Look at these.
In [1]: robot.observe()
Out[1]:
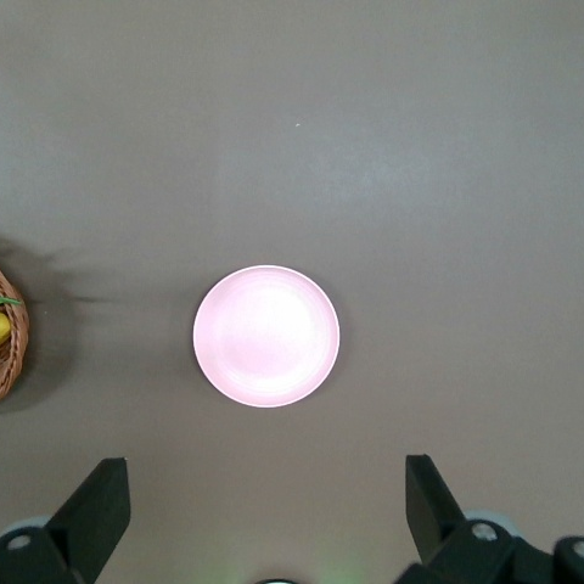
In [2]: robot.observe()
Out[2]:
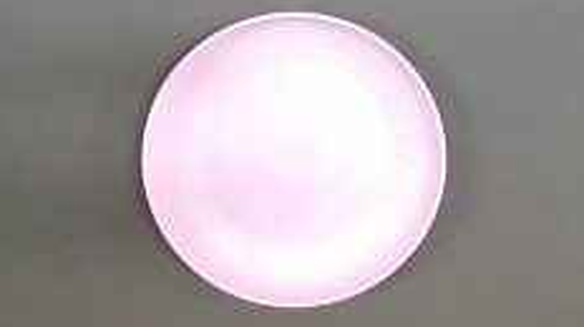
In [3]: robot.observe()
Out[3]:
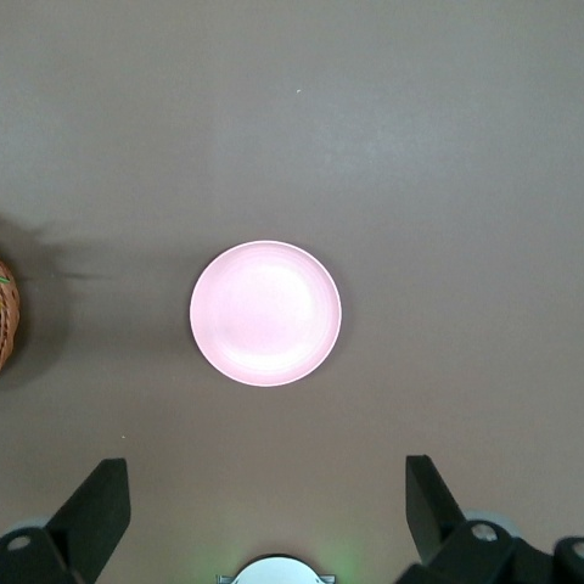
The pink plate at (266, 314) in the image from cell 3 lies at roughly 63 cm from the camera.
